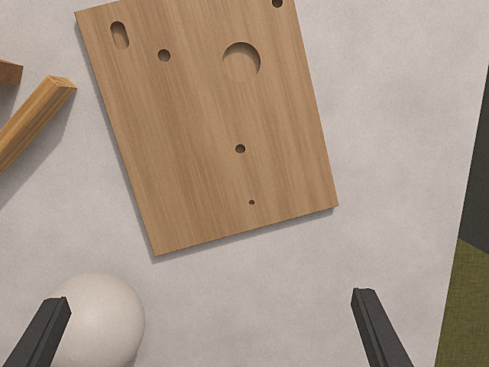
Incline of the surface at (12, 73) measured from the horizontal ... 90°
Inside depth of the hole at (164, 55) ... 0.6 cm
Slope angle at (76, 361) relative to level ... 7°
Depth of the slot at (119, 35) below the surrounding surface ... 0.6 cm
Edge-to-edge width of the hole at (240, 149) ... 0.7 cm
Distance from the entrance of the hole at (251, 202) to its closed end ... 0.4 cm
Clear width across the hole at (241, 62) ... 2.5 cm
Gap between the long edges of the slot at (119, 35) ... 0.9 cm
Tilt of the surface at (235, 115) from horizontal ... 0°
